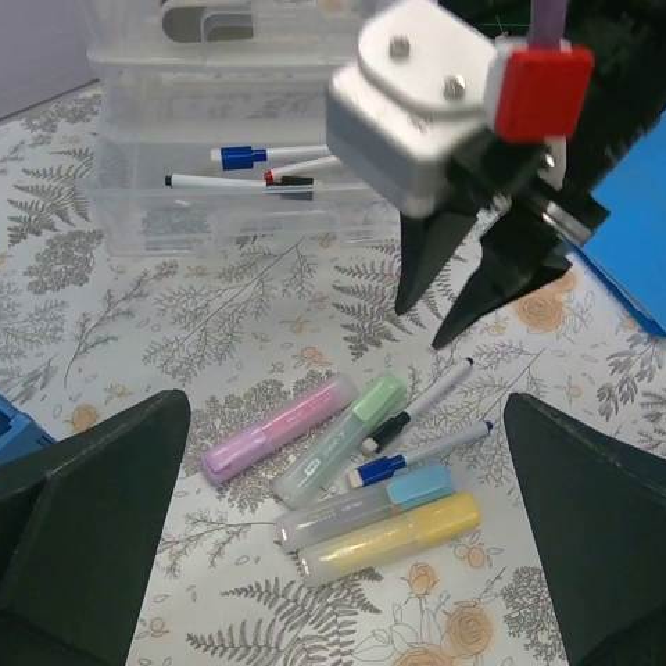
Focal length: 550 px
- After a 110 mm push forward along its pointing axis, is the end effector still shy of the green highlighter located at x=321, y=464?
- nope
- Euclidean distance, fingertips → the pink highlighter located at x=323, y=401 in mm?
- 235 mm
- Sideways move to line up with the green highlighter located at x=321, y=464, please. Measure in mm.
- left 19 mm
